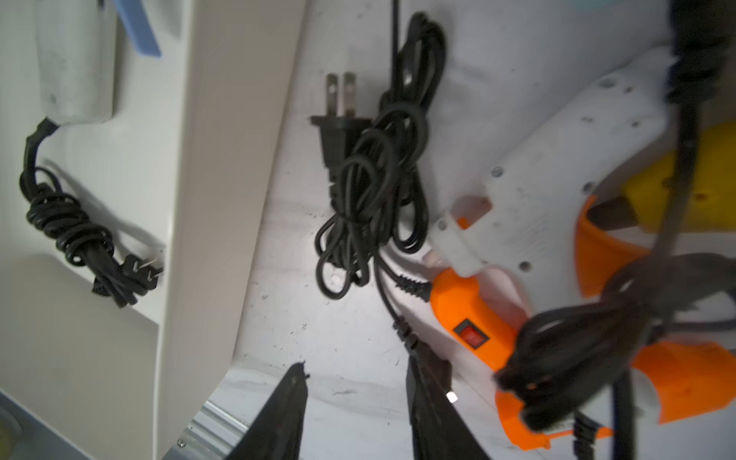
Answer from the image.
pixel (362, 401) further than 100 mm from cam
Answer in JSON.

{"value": true}

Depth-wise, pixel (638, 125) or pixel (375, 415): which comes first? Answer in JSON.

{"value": "pixel (638, 125)"}

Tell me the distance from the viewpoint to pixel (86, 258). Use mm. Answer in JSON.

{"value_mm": 187}

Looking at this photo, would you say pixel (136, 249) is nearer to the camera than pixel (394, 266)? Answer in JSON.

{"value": false}

